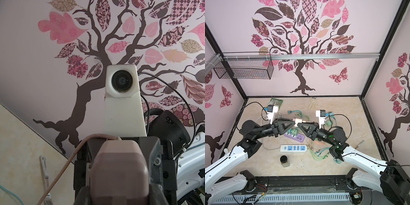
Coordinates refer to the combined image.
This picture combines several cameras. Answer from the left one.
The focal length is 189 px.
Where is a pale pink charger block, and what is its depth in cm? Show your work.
Position in the image: (119, 169)
Edge pixels: (91, 200), (147, 200)
Size in pixels = 147 - 91 = 56 px
Actual size ≈ 2.4 cm
Depth = focal length × actual size / size in pixels = 189 × 2.4 / 56 = 8.1 cm
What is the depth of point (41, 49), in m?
0.730
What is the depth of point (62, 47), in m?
0.724
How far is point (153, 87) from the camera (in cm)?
72.4
